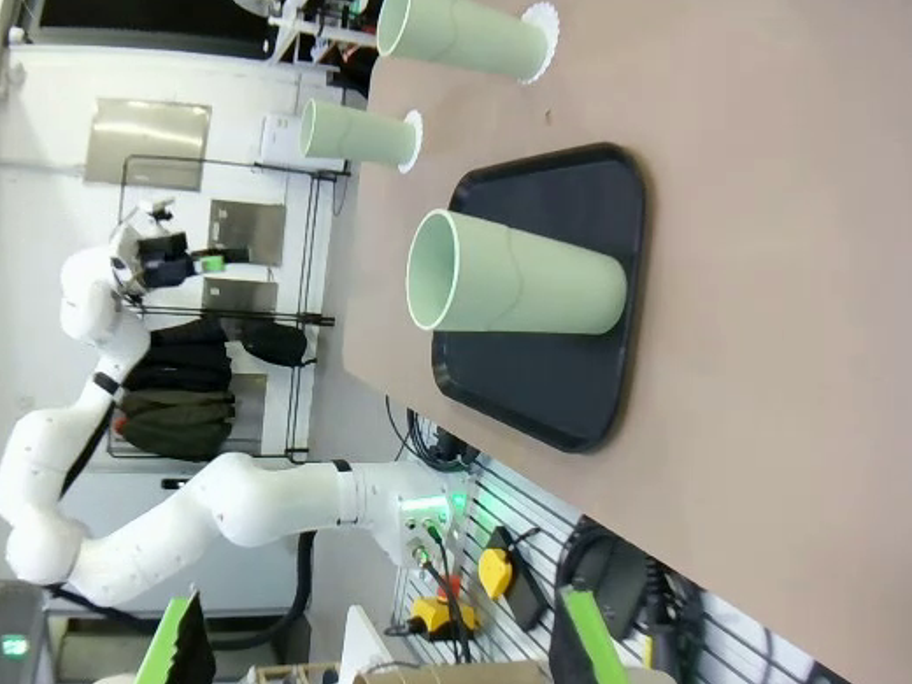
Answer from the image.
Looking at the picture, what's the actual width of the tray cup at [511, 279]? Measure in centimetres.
Around 7.5 cm, I'd say.

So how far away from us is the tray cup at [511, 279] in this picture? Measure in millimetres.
Depth: 424 mm.

